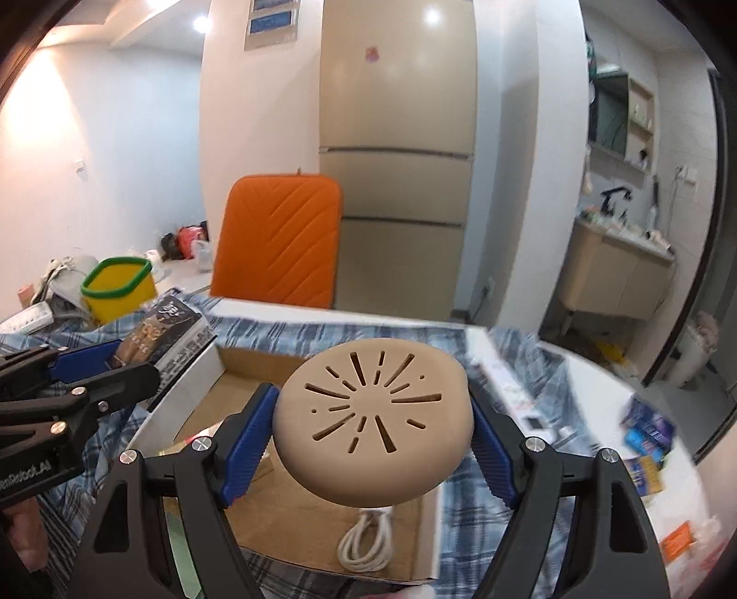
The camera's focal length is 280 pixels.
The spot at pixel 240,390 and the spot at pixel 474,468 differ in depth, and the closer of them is the spot at pixel 474,468.
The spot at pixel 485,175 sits 1266 millimetres from the camera.
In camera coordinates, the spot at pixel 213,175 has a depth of 1388 millimetres.
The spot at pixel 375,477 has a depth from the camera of 76 millimetres.
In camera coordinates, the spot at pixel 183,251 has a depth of 2394 millimetres.
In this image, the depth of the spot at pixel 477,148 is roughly 1196 millimetres.
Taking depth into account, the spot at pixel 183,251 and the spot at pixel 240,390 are 2831 millimetres apart.
